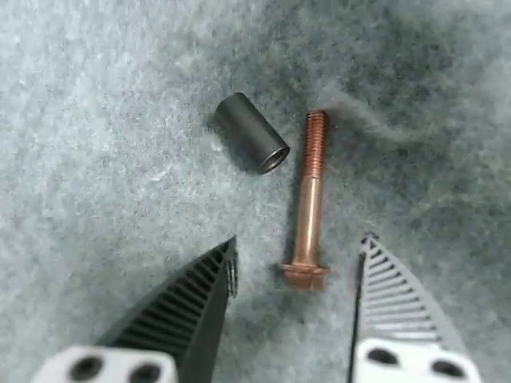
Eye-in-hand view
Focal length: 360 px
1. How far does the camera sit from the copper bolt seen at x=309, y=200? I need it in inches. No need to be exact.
Approximately 6 in.
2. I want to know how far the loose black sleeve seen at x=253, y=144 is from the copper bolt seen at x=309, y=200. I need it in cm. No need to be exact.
Roughly 3 cm.
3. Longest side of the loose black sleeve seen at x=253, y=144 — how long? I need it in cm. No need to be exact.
I'd guess 4 cm.
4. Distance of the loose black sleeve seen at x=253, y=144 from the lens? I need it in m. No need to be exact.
Somewhere near 0.15 m.
